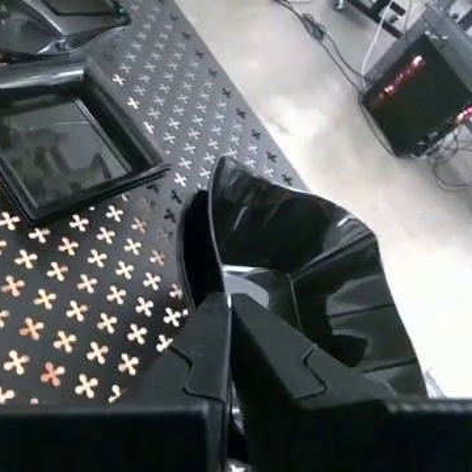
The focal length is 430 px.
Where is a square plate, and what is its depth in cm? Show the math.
Location: (47, 146)
Edges: (11, 65), (99, 200)
Span in the image = sqrt((99 - 11)^2 + (200 - 65)^2) = 161 px
Actual span ≈ 6.4 cm
Depth = focal length * actual span / span in the image = 430 * 6.4 / 161 = 17.1 cm
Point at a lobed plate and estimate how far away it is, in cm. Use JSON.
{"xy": [316, 295], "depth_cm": 17.8}
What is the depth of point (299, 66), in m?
2.42
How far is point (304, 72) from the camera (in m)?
2.40
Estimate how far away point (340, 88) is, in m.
2.48
